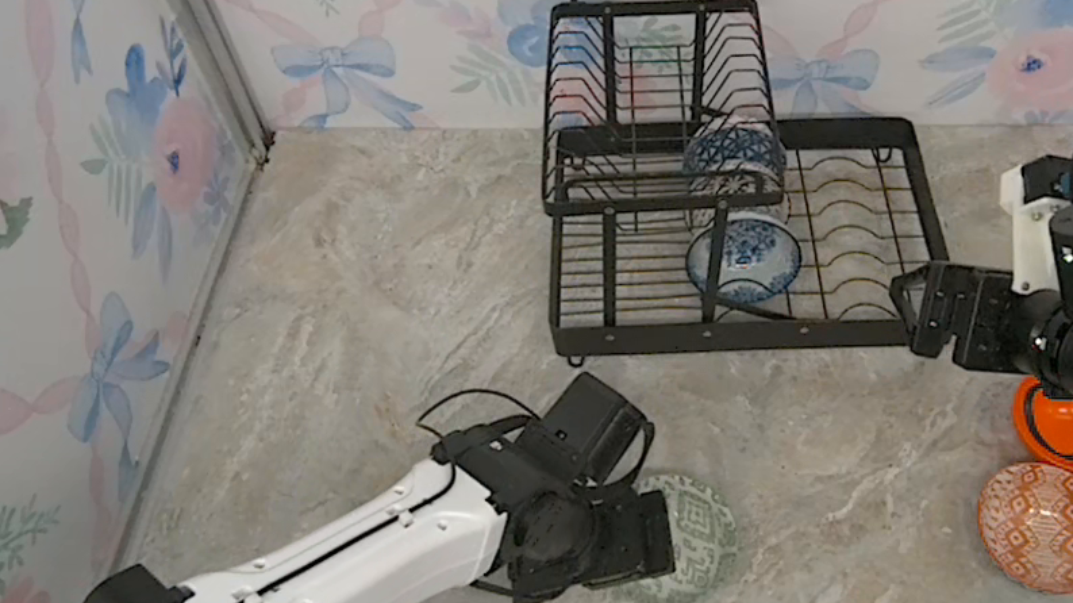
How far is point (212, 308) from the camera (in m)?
1.127
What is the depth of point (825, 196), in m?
1.155
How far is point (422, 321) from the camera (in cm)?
106.3
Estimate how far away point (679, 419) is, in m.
0.988
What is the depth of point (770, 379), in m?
1.017
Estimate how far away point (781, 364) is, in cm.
102.7
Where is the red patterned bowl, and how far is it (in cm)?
(1045, 525), 90.4 cm
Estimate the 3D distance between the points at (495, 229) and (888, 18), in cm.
50.3
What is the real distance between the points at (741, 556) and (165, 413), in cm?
61.6
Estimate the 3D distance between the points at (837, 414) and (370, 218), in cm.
56.5
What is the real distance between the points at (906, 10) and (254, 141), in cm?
79.3
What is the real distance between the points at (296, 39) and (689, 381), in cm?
59.7
